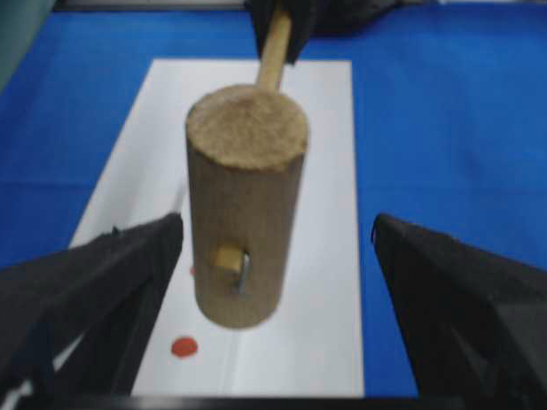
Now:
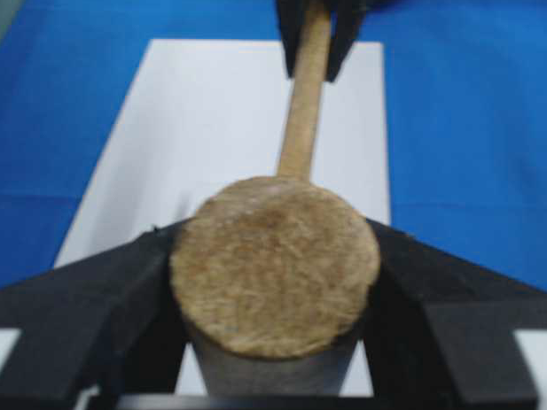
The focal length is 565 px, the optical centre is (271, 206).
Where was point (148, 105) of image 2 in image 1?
[151, 113]
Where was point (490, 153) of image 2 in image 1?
[441, 148]
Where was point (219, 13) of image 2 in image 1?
[211, 39]
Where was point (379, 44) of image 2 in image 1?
[349, 62]
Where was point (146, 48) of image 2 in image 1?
[149, 66]
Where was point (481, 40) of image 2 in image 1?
[436, 60]
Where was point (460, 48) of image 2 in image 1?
[418, 66]
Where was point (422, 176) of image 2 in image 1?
[384, 166]
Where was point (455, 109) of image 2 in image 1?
[412, 114]
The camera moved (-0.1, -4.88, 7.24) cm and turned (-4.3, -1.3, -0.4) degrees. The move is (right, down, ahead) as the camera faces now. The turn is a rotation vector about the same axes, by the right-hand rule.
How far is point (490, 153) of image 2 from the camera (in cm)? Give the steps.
Match in image 1: (441, 148)
Lens distortion: small
Corrected for the turn = (441, 148) rotated by (4.3, 1.3, 0.4) degrees = (458, 105)
Disparity in y = 105 - 153 = -48 px
Pixels from centre = 105 - 206 = -101 px
Depth = (focal length × move down - pixels from centre × move ahead) / disparity = (565 × (-4.88) - (-101) × 7.24) / (-48) = (-2757.2 - (-731.24)) / (-48) = -2025.96 / (-48) = 42.2 cm
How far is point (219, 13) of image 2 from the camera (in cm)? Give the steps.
Match in image 1: (211, 39)
Lens distortion: small
Corrected for the turn = (211, 39) rotated by (4.3, 1.3, 0.4) degrees = (224, -8)
Disparity in y = -8 - 13 = -21 px
Pixels from centre = -8 - 206 = -214 px
Depth = (focal length × move down - pixels from centre × move ahead) / disparity = (565 × (-4.88) - (-214) × 7.24) / (-21) = (-2757.2 - (-1549.36)) / (-21) = -1207.84 / (-21) = 57.5 cm
